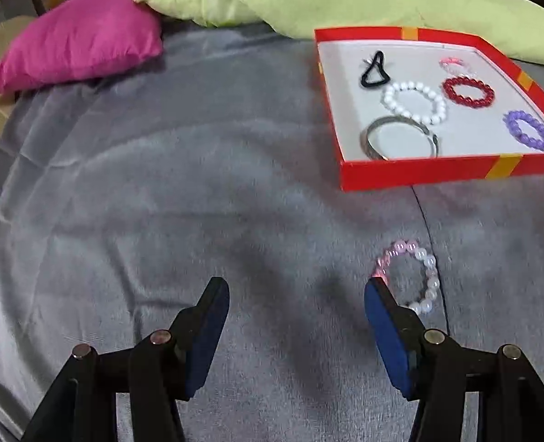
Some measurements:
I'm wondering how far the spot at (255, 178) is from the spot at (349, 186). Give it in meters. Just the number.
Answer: 0.073
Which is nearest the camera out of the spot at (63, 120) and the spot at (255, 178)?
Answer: spot at (255, 178)
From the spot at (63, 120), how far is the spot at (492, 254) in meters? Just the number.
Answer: 0.605
